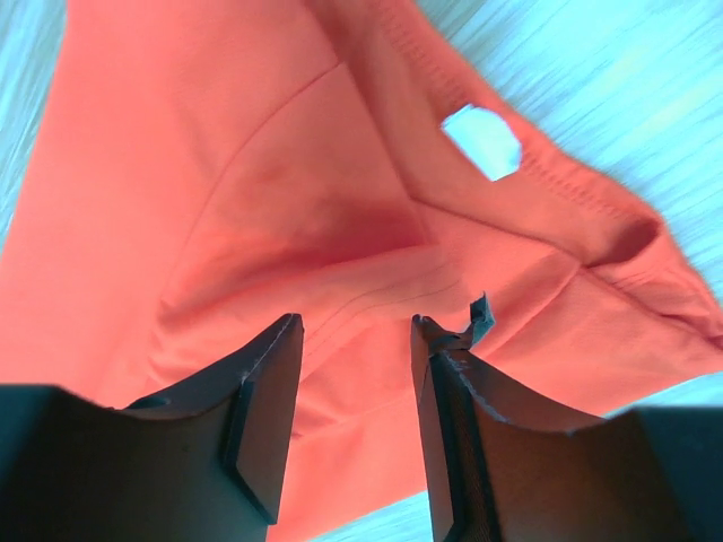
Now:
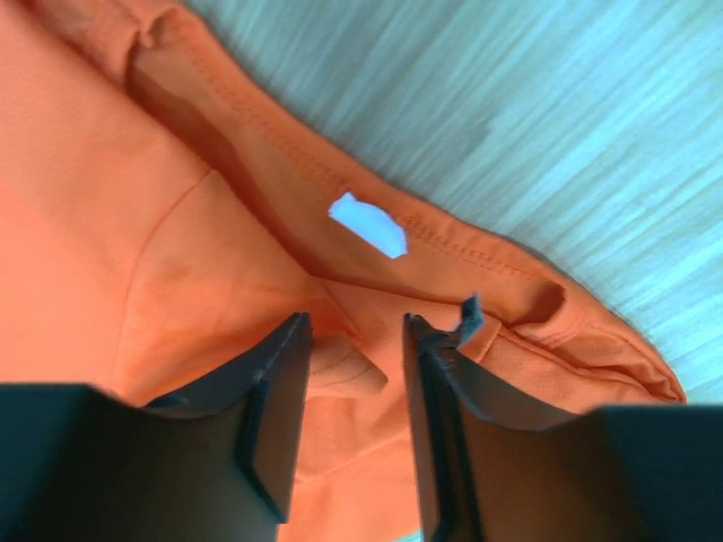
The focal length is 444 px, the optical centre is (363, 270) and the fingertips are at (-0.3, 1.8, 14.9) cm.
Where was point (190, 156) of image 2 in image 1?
[324, 44]
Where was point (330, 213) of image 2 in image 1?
[443, 127]
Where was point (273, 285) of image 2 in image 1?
[365, 198]
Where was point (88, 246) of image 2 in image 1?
[187, 134]
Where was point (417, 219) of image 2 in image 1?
[524, 144]
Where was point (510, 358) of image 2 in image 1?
[587, 294]
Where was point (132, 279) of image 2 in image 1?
[223, 174]
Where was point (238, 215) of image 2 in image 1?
[355, 113]
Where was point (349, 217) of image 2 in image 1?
[461, 132]
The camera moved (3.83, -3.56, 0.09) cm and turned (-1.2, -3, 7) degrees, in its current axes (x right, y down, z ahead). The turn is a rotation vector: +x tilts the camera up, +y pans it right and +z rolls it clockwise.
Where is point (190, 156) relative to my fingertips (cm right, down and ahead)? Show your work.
In image 1: (324, 44)
Lens distortion: small
With the camera's turn undone = (324, 44) rotated by (1.2, 3, -7) degrees = (319, 38)
Shift in x = 319 - 190 = 129 px
Pixels from centre = 319 - 363 = -44 px
Depth = (focal length * move right - pixels from centre * move ahead) / shift = (444 * 3.83 - (-44) * 0.09) / 129 = (1700.52 - (-3.96)) / 129 = 1704.48 / 129 = 13.2 cm
Right of the camera = (x - centre x) * depth / focal length = (190 - 363) * 13.2 / 444 = -5.1 cm
Down from the camera = (y - centre y) * depth / focal length = (156 - 270) * 13.2 / 444 = -3.4 cm
Offset = (right, down, depth) - fingertips = (-5.1, -3.4, 13.2) - (-0.3, 1.8, 14.9) = (-4.8, -5.2, -1.7) cm
Between the fingers? no
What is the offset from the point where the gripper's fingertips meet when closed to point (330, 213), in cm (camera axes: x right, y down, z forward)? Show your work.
In image 1: (443, 127)
Lens distortion: small
With the camera's turn undone = (443, 127) rotated by (1.2, 3, -7) degrees = (449, 105)
Shift in x = 449 - 330 = 119 px
Pixels from centre = 449 - 363 = 86 px
Depth = (focal length * move right - pixels from centre * move ahead) / shift = (444 * 3.83 - 86 * 0.09) / 119 = (1700.52 - 7.74) / 119 = 1692.78 / 119 = 14.2 cm
Right of the camera = (x - centre x) * depth / focal length = (330 - 363) * 14.2 / 444 = -1.1 cm
Down from the camera = (y - centre y) * depth / focal length = (213 - 270) * 14.2 / 444 = -1.8 cm
Offset = (right, down, depth) - fingertips = (-1.1, -1.8, 14.2) - (-0.3, 1.8, 14.9) = (-0.8, -3.6, -0.7) cm
Between the fingers? no
